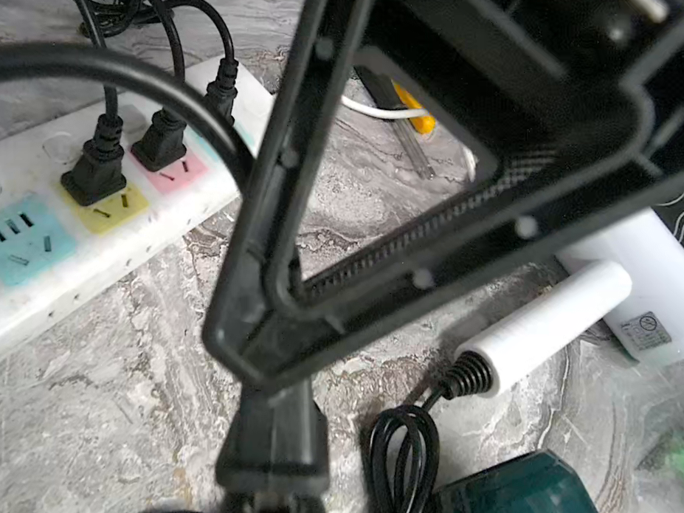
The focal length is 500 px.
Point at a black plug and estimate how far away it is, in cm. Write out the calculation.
Position in the image: (93, 180)
Endpoints: (79, 204), (119, 139)
Size in pixels = √((119 - 79)² + (204 - 139)²) = 76 px
Actual size ≈ 3.5 cm
Distance from the camera = focal length · actual size / size in pixels = 500 · 3.5 / 76 = 23.0 cm
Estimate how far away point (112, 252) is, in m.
0.224
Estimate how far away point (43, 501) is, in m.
0.191
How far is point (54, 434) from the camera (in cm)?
20.4
